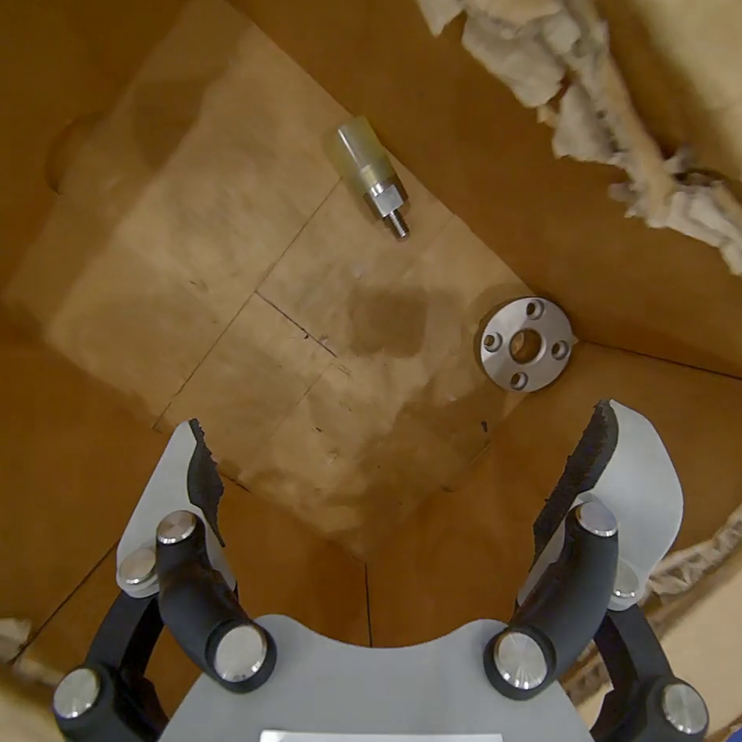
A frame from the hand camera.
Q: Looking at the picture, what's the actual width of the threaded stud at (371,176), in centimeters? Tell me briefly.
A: 2.3 centimetres wide.
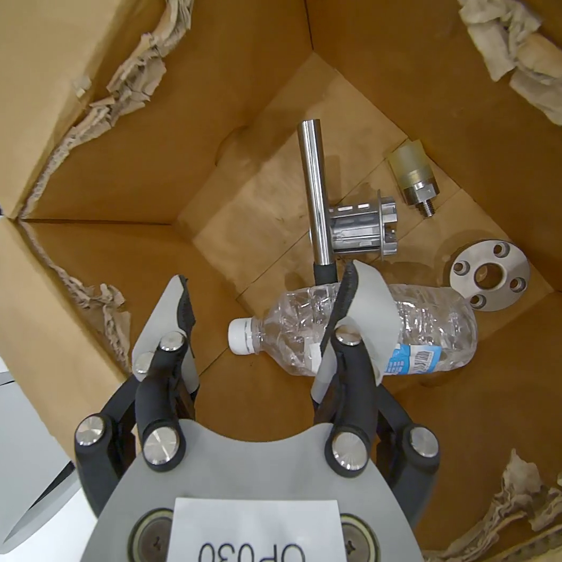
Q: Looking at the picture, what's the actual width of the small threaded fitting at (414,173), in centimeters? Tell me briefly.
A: 2.8 centimetres wide.
